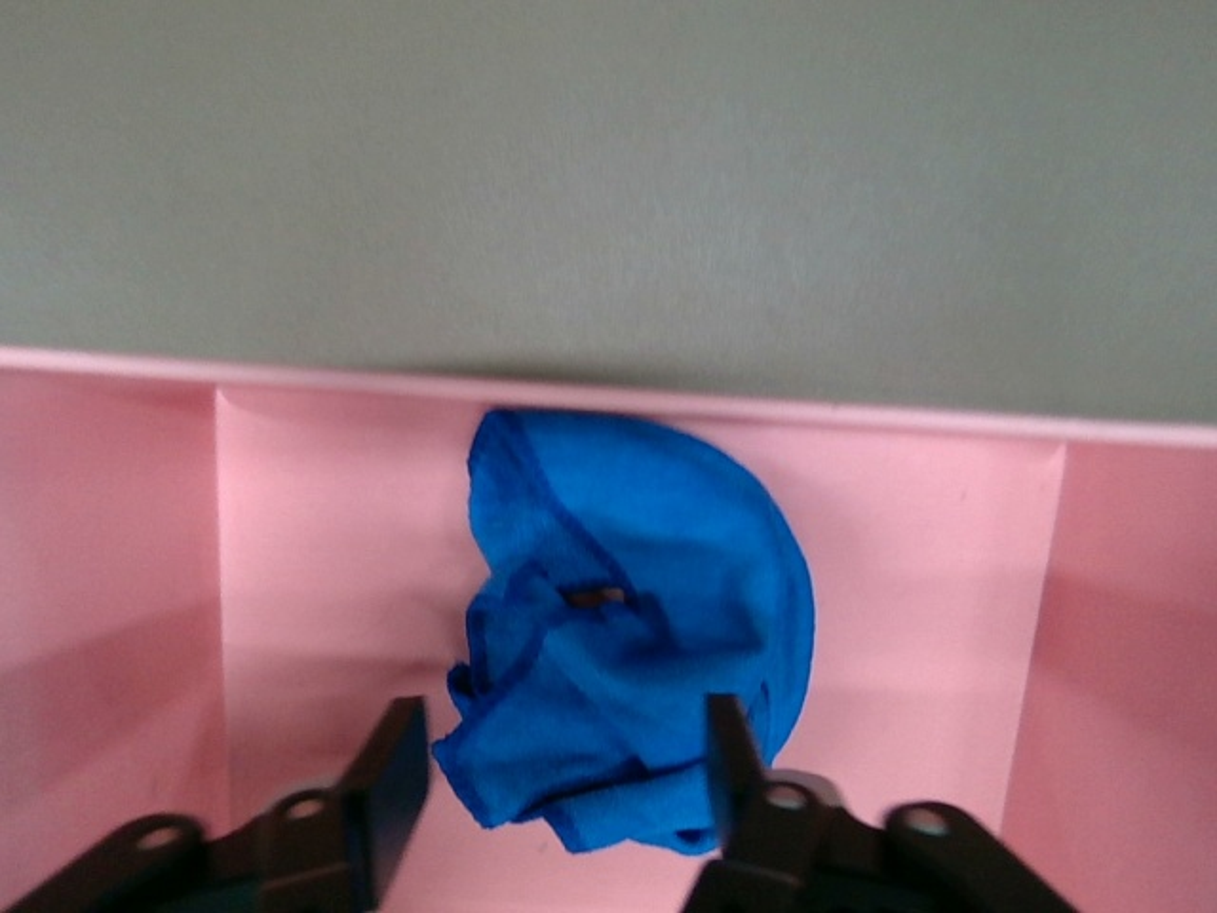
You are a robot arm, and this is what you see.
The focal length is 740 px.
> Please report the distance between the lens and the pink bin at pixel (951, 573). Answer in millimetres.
Close to 269 mm.
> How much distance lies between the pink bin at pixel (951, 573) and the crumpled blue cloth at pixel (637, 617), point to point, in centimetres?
Approximately 12.0 cm.
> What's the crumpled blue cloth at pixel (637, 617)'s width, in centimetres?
Looks like 12.0 cm.
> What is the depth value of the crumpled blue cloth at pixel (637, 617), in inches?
9.5 in or so.
